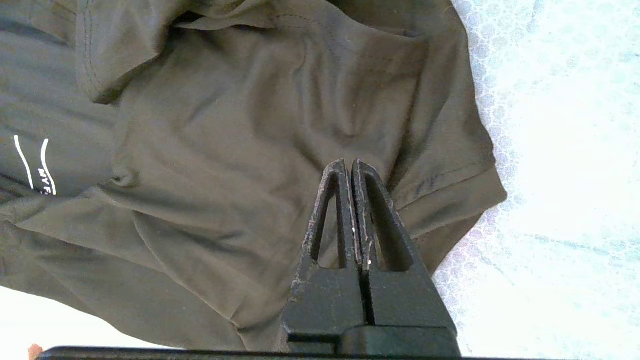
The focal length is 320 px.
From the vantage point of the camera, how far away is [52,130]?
0.814ft

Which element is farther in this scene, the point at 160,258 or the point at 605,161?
the point at 160,258

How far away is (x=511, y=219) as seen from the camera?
0.17m

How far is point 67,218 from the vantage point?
0.24 m

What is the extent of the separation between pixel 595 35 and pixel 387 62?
93 millimetres

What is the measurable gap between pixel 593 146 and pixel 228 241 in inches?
8.19

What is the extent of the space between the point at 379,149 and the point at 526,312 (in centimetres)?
12.0

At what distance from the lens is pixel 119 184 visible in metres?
0.23

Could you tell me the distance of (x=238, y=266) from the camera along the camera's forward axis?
8.23 inches

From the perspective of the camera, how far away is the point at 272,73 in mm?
183

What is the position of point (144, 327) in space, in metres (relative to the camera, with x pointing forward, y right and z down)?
(0.252, -0.138, 0.115)

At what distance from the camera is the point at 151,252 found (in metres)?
0.22

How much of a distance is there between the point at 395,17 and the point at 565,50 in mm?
80

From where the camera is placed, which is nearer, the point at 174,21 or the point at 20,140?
the point at 174,21

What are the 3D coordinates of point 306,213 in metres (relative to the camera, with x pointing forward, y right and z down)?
(0.197, -0.009, 0.020)

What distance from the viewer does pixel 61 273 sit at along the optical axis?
0.26 metres

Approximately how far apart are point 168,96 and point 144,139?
3.6cm

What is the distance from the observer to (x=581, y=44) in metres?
0.15

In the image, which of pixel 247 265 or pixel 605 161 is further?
pixel 247 265

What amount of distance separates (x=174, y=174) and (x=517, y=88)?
0.682 feet

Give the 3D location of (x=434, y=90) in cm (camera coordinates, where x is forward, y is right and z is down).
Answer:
(15.9, 5.6, -4.5)
